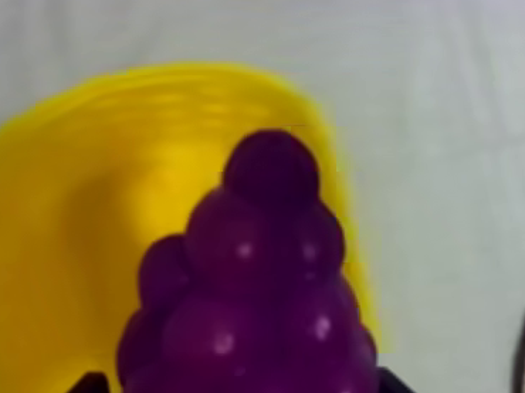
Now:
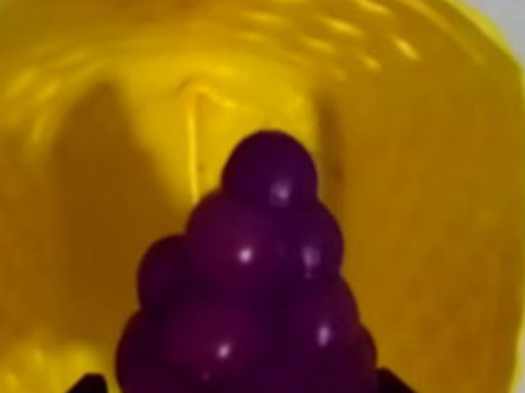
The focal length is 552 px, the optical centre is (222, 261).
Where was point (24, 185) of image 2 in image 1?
[49, 252]
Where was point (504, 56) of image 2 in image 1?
[299, 92]
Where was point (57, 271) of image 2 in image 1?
[81, 313]
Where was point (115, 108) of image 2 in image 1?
[104, 193]
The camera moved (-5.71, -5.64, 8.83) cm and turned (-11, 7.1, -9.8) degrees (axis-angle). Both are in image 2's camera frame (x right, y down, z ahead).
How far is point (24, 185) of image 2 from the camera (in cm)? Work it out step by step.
Same point in image 1: (49, 252)
Lens distortion: too large to triangulate
Estimated depth ≈ 22.1 cm
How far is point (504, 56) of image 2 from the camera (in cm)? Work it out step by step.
Same point in image 1: (299, 92)
Lens distortion: too large to triangulate
Estimated depth ≈ 13.2 cm
